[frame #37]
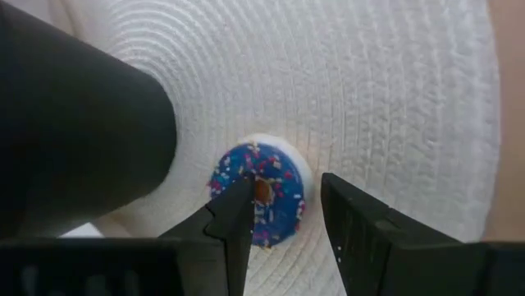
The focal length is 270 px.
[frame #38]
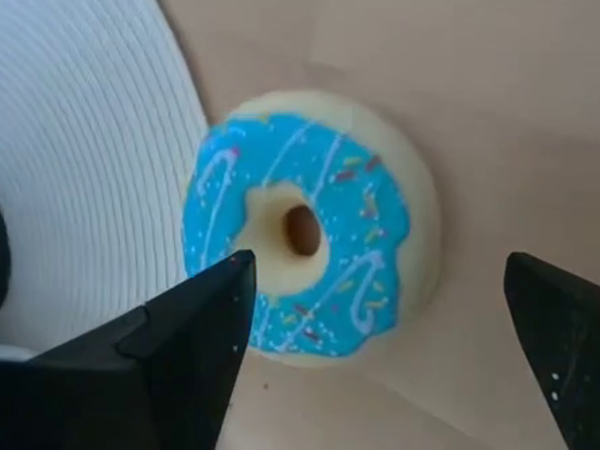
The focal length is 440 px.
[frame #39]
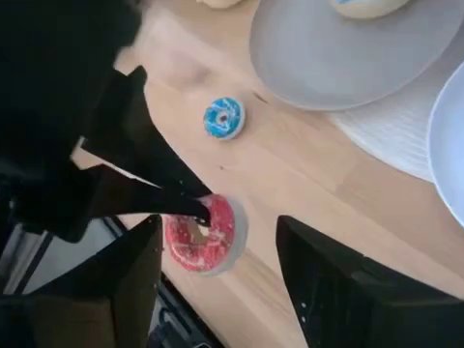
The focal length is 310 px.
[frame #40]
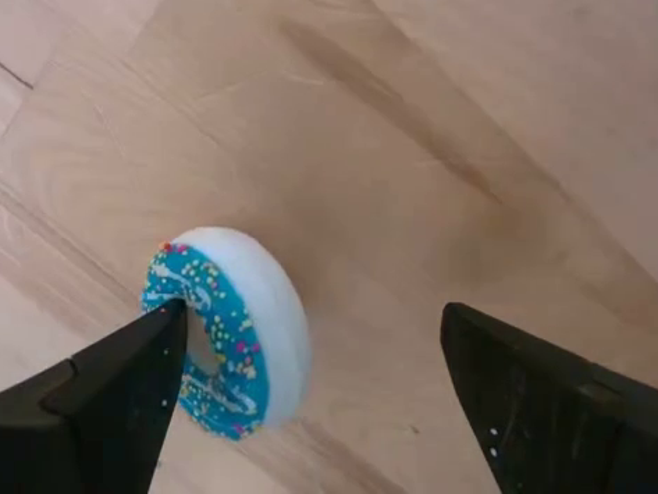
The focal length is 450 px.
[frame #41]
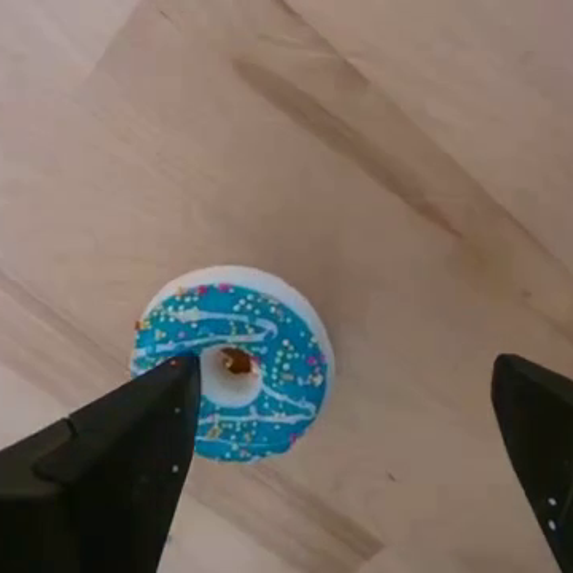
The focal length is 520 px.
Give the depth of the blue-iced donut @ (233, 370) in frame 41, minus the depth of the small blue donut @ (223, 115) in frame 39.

-232 mm

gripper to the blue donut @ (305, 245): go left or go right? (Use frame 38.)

left

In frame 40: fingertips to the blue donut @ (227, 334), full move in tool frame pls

23 mm to the left, 0 mm down, 7 mm back

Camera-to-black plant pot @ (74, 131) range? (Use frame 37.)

96 mm

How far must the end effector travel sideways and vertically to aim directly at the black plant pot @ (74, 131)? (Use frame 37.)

79 mm to the left, 27 mm up

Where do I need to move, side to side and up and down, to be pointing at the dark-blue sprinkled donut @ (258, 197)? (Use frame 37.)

12 mm to the left, 1 mm down

